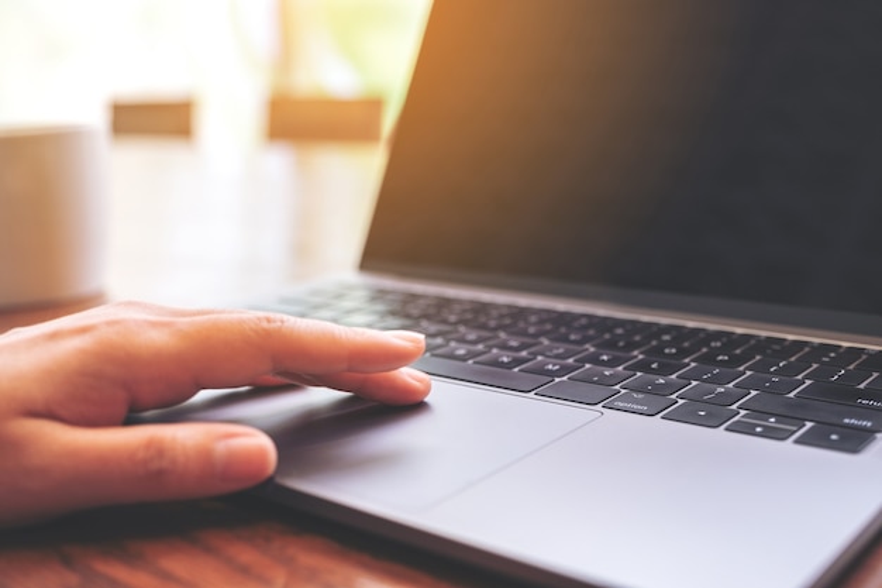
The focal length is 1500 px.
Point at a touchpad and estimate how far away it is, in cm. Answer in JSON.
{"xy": [393, 437], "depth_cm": 34.1}
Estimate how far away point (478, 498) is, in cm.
30.5
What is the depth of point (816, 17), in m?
0.455
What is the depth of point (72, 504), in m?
0.311
